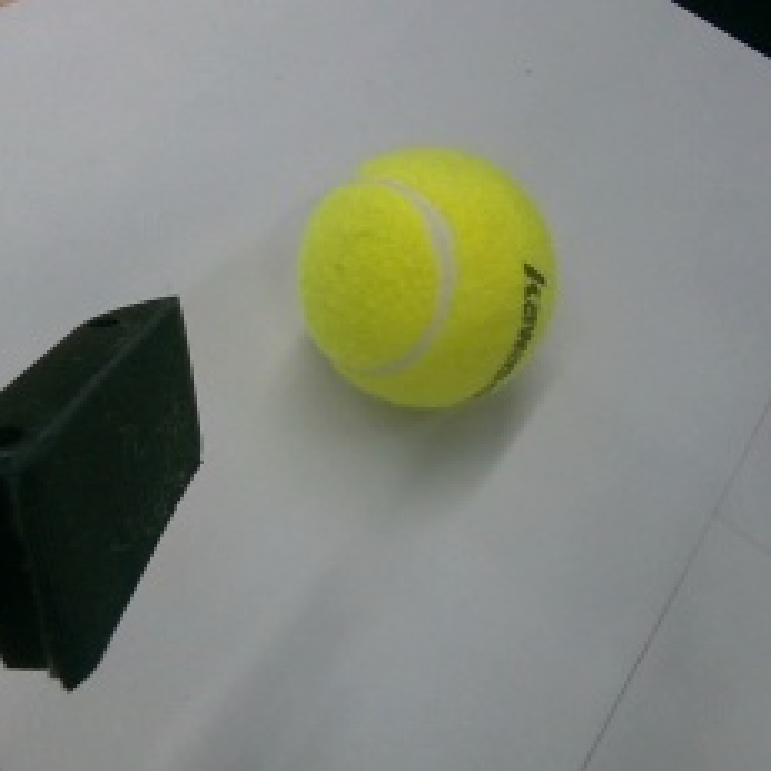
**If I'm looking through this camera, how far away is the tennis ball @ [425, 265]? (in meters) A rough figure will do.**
approximately 0.16 m

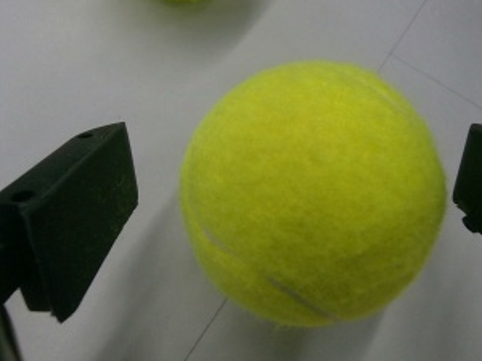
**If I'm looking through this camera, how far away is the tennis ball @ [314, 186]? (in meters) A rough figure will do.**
approximately 0.06 m

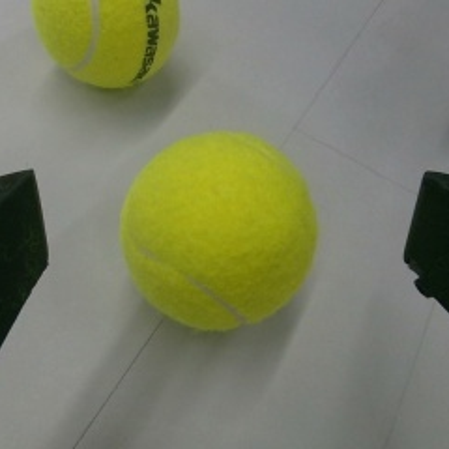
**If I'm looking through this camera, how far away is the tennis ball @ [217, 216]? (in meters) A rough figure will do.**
approximately 0.11 m

